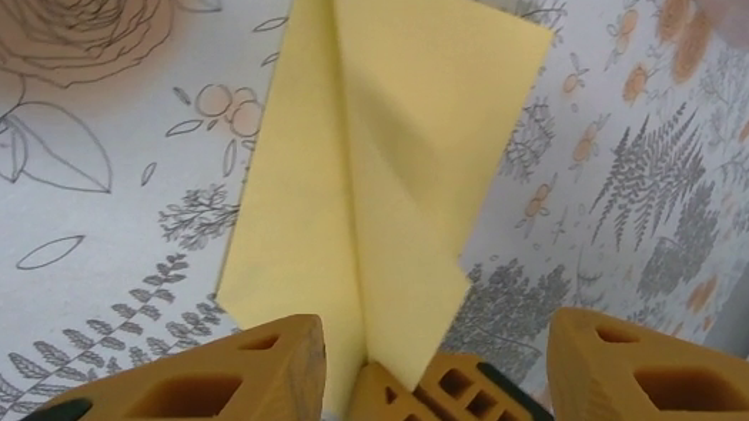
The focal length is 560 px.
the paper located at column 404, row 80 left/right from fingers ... left by 1 cm
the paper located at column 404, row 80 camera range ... 17 cm
